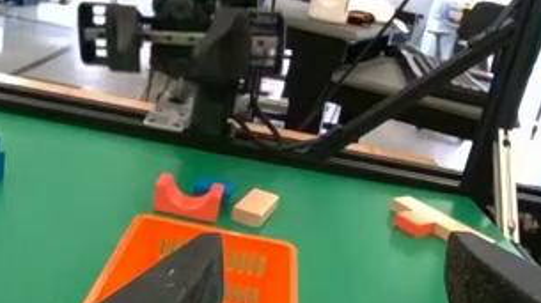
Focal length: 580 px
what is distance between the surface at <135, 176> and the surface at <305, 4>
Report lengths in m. Approximately 0.74 meters.
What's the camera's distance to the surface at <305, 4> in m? The depth is 1.23 meters.
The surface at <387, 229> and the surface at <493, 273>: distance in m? 0.53 meters or so.
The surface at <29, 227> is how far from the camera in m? 0.47 meters.
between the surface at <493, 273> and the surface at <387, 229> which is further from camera Looks like the surface at <387, 229>.
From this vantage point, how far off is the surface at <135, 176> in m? Approximately 0.61 meters.
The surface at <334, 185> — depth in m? Maybe 0.70 meters.
